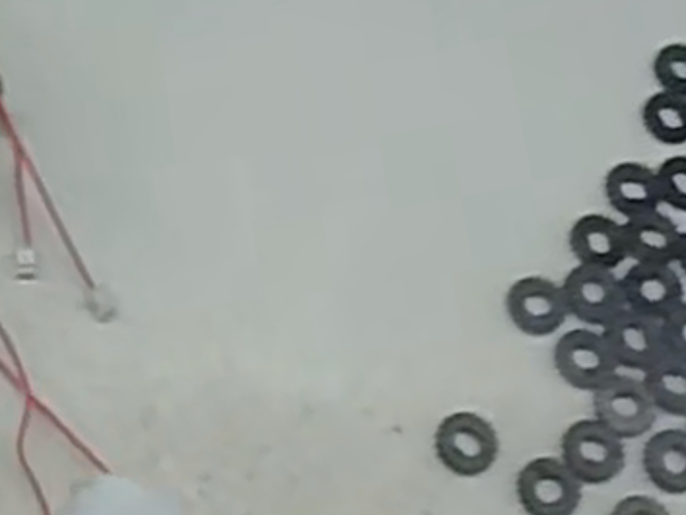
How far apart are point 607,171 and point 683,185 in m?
0.015

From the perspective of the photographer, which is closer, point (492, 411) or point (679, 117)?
point (492, 411)

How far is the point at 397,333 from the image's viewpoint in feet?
0.820

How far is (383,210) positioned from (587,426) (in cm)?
5.2

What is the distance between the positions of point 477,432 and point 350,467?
0.023 meters

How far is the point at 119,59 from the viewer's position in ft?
0.864

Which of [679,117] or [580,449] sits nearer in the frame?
[580,449]

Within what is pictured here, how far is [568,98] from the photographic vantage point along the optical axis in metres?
0.271

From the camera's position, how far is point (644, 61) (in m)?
0.277

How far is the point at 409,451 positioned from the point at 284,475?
0.073 ft

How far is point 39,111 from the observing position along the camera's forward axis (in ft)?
0.838

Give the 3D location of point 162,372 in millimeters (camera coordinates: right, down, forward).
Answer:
(-32, 21, 242)

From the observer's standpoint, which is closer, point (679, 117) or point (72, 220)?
point (72, 220)

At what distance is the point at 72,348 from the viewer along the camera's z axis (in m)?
0.240

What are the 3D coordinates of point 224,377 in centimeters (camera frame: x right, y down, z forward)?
(-2.1, 2.2, 24.4)

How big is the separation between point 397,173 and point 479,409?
4.6 cm

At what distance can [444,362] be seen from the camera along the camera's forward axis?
249mm

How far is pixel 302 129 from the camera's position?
26.2 cm

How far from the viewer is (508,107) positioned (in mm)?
267

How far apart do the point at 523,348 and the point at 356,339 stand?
3.0cm

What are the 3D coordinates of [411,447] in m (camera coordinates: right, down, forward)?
(0.011, 0.033, 0.244)
